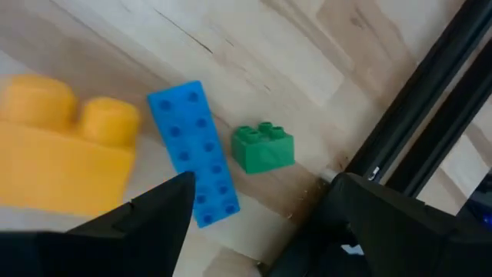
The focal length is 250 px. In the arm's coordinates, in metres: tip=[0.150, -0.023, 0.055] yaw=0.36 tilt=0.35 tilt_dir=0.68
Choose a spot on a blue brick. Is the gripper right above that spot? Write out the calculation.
Blue brick: pixel (178, 104)
Where the gripper would land: (236, 151)
Error right in the picture ≈ -0.032 m
Error up in the picture ≈ 0.030 m
Picture right, in the arm's axes = (cos(yaw), sin(yaw)) = (cos(0.36), sin(0.36)) = (0.936, 0.352)
Picture up, in the arm's axes = (-sin(yaw), cos(yaw)) = (-0.352, 0.936)
Move = error right * picture right + error up * picture up = -0.032 * (0.936, 0.352) + 0.030 * (-0.352, 0.936) = (-0.041, 0.017) m
Target = tip + move = (0.150, -0.023) + (-0.041, 0.017) = (0.109, -0.006) m
Distance to move = sqrt((-0.041)^2 + 0.017^2) = 0.044 m
Lined up (within 0.02 m)? 0.044 >= 0.02, so no
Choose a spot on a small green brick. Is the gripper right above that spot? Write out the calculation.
Small green brick: pixel (262, 145)
Where the gripper would land: (236, 151)
Error right in the picture ≈ 0.014 m
Error up in the picture ≈ 0.005 m
Picture right, in the arm's axes = (cos(yaw), sin(yaw)) = (cos(0.36), sin(0.36)) = (0.936, 0.352)
Picture up, in the arm's axes = (-sin(yaw), cos(yaw)) = (-0.352, 0.936)
Move = error right * picture right + error up * picture up = 0.014 * (0.936, 0.352) + 0.005 * (-0.352, 0.936) = (0.011, 0.010) m
Target = tip + move = (0.150, -0.023) + (0.011, 0.010) = (0.161, -0.013) m
Distance to move = sqrt(0.011^2 + 0.010^2) = 0.015 m
Lined up (within 0.02 m)? 0.015 < 0.02, so yes
